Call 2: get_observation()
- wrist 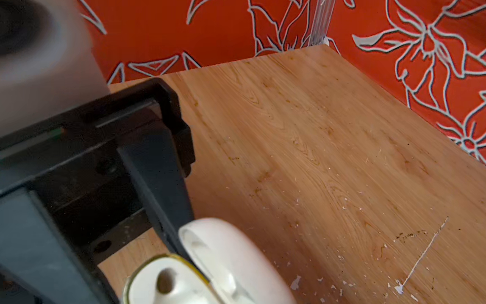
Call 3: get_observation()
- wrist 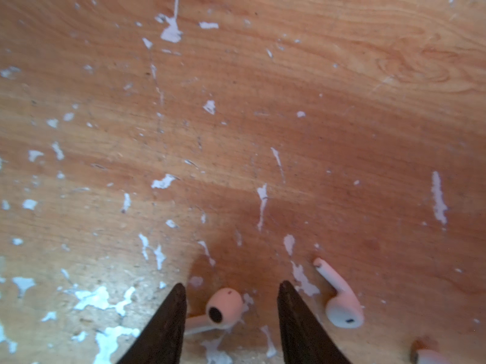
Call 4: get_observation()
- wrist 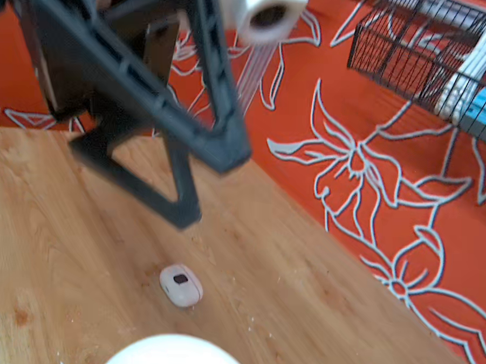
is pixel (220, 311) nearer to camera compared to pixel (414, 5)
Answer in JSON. {"estimate": true}
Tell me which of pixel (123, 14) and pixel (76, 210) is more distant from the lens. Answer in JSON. {"estimate": "pixel (76, 210)"}
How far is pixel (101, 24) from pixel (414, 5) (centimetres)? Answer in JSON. {"estimate_cm": 68.3}
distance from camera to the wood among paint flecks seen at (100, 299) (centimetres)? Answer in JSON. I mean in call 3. {"estimate_cm": 9.8}
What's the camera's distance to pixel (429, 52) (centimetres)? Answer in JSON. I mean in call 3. {"estimate_cm": 12.7}
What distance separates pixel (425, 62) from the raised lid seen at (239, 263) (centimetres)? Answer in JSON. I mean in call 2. {"estimate_cm": 70.5}
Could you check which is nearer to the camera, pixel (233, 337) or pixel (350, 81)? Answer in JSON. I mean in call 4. {"estimate": "pixel (233, 337)"}
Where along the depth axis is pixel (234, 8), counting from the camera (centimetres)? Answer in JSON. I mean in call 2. {"estimate_cm": 69.5}
